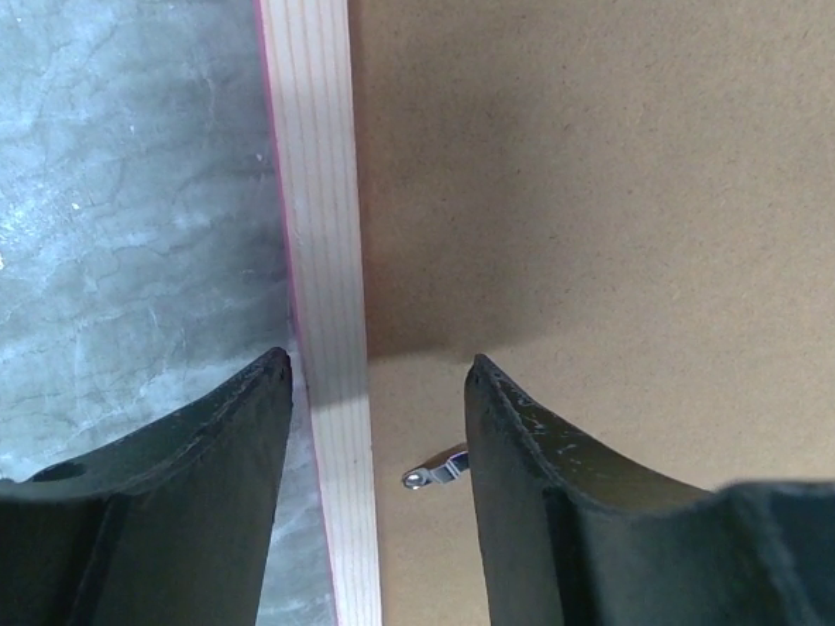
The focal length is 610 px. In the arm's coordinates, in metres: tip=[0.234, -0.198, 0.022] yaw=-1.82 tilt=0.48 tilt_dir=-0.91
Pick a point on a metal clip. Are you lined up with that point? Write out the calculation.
Metal clip: pixel (443, 467)
Spot straight below the gripper: (371, 349)
Error right in the image ≈ 0.021 m
Error up in the image ≈ -0.045 m
Image right, in the arm's axes = (cos(yaw), sin(yaw)) = (cos(-1.82), sin(-1.82)) = (-0.247, -0.969)
Image up, in the arm's axes = (-sin(yaw), cos(yaw)) = (0.969, -0.247)
Move = error right × image right + error up × image up = 0.021 × (-0.247, -0.969) + (-0.045) × (0.969, -0.247) = (-0.049, -0.009) m
Goal = tip + move = (0.234, -0.198) + (-0.049, -0.009) = (0.185, -0.207) m
Distance to move = √((-0.049)² + (-0.009)²) = 0.050 m
Lined up (within 0.02 m)? 0.050 ≥ 0.02, so no
